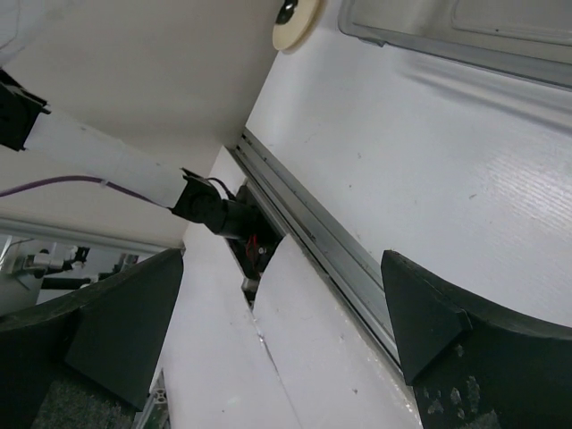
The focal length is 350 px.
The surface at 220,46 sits 73 cm from the camera.
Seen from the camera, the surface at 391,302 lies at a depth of 13 cm.
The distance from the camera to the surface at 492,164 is 30 cm.
